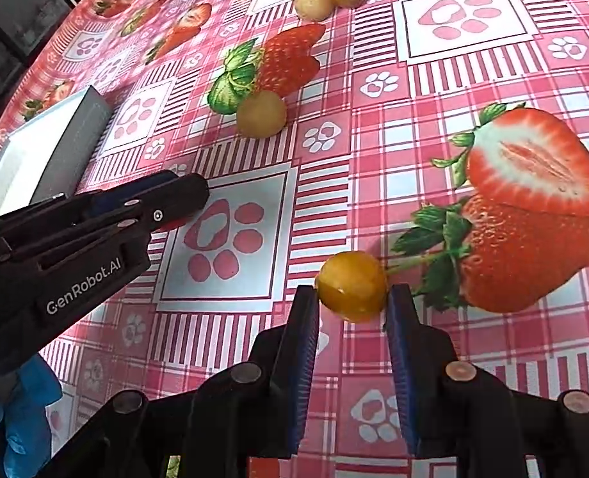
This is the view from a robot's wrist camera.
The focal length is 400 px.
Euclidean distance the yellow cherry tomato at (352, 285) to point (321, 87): 12.6 cm
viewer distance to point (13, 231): 14.9 cm
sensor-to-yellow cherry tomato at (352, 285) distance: 11.8 cm
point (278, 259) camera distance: 16.3 cm
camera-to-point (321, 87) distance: 20.0 cm
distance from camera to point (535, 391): 9.6 cm
